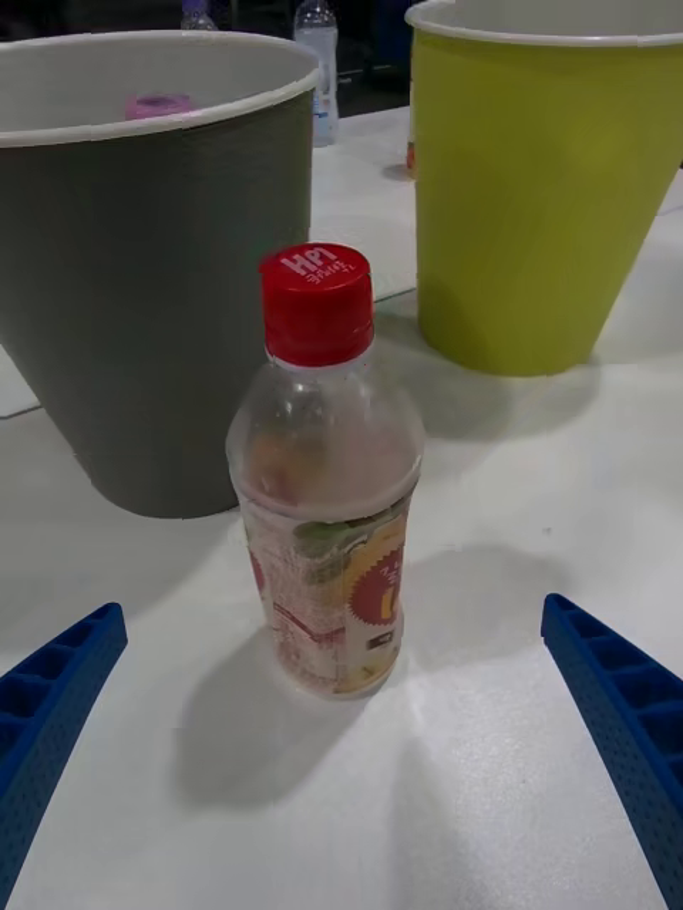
[request] How much jaw opening does the plastic bottle at (x=327, y=475) require?
[1] 4.2 cm
[2] 6.2 cm
[3] 2.8 cm
[reply] [2]
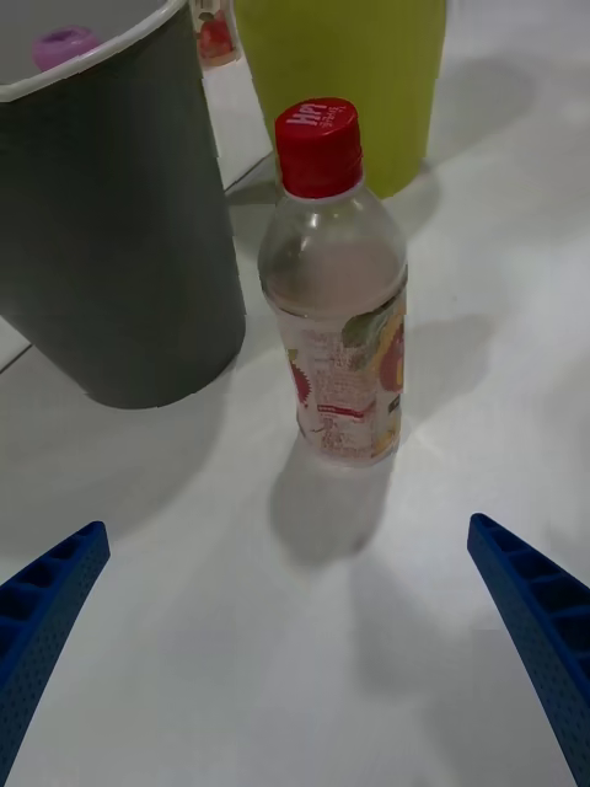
[request] How much jaw opening does the bottle at (x=333, y=295) require?
[1] 6.4 cm
[2] 3.1 cm
[reply] [1]
